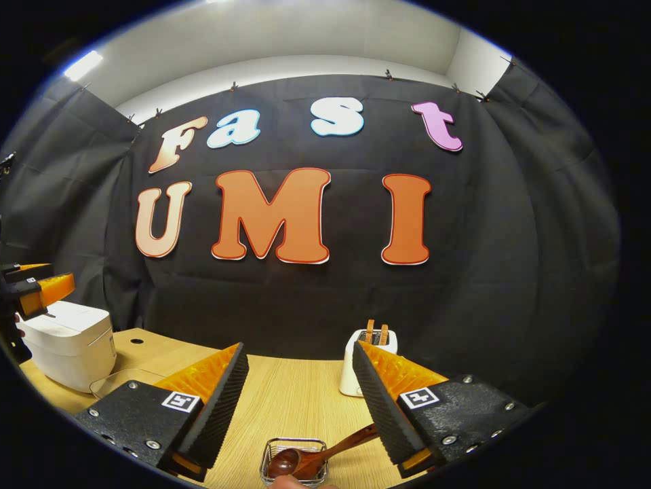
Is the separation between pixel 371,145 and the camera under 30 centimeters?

no

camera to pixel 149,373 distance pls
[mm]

The depth is 348 millimeters.

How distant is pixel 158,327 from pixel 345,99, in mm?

Estimated: 1322 millimeters.

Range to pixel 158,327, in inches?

Its depth is about 25.6 inches.

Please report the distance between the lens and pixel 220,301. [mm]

Maybe 630 millimeters.

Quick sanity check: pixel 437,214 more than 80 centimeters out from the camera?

no

